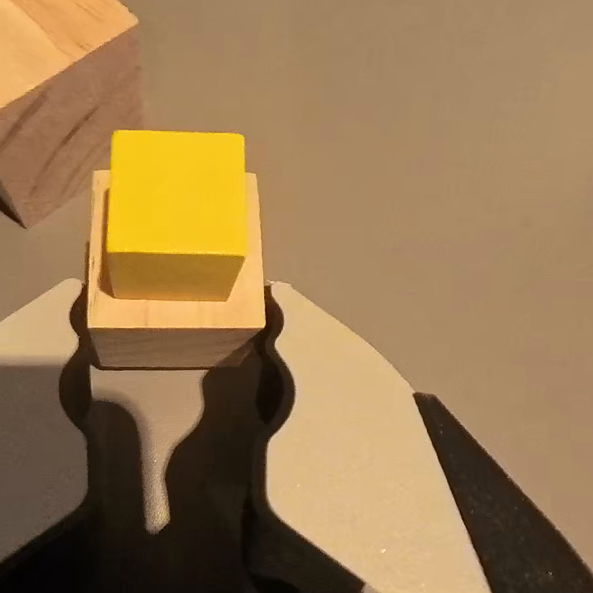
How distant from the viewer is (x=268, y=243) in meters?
0.178

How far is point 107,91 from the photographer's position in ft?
0.477

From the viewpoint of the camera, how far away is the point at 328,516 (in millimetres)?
71

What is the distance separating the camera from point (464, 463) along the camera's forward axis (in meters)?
0.083

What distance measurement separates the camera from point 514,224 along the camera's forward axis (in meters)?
0.200

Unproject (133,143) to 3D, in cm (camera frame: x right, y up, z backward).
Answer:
(-3.1, 2.9, -9.8)

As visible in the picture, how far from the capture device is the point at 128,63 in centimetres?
14.5

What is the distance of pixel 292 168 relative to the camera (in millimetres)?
190

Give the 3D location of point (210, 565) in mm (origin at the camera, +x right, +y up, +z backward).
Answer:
(-24, -71, -139)

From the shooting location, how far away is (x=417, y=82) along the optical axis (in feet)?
0.704

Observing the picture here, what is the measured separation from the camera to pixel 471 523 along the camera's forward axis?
74 mm

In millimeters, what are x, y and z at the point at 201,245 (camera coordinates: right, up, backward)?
(-18, 9, -95)
